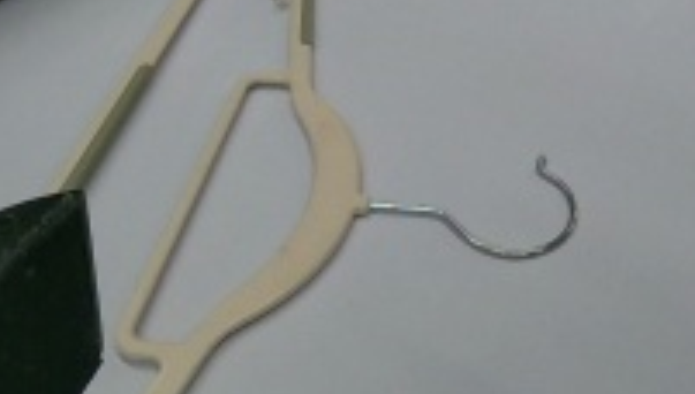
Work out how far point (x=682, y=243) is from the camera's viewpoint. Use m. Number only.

0.262

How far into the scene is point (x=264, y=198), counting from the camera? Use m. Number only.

0.300

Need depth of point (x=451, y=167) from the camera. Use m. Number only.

0.301

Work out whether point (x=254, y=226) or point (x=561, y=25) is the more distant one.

point (x=561, y=25)

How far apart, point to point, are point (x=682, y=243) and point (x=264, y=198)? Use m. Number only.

0.156

